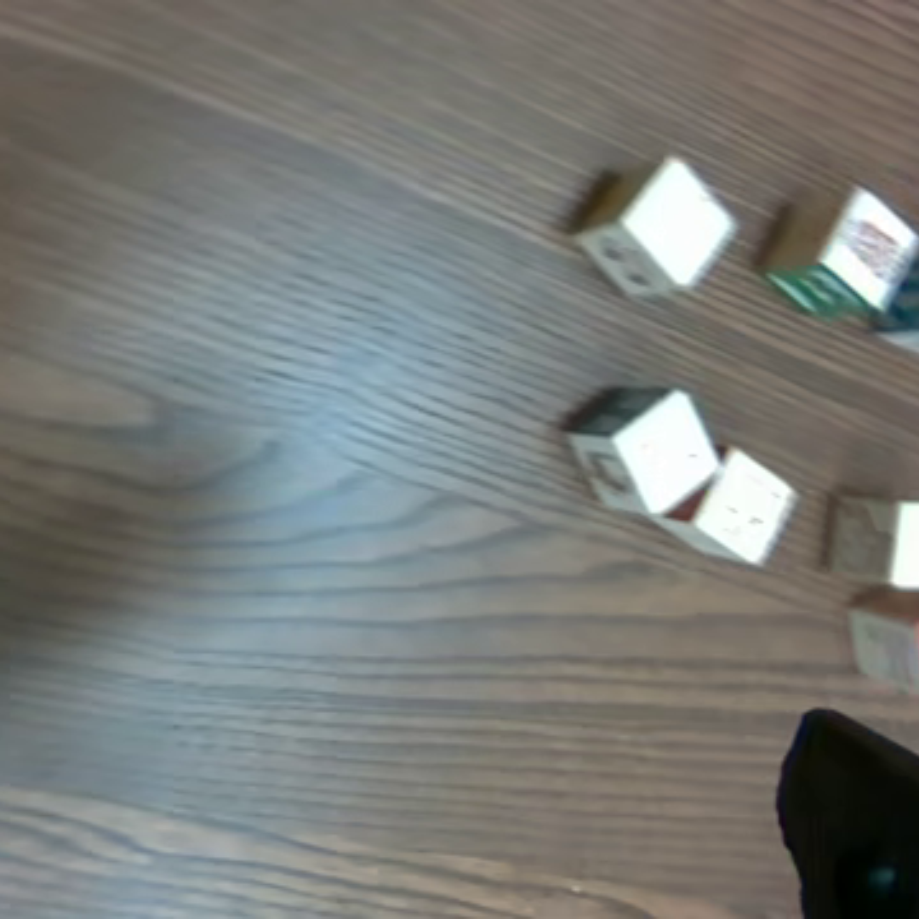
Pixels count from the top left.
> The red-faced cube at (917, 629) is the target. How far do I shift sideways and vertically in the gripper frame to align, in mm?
right 214; down 116
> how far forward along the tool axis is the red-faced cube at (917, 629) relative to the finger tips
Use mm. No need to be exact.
175
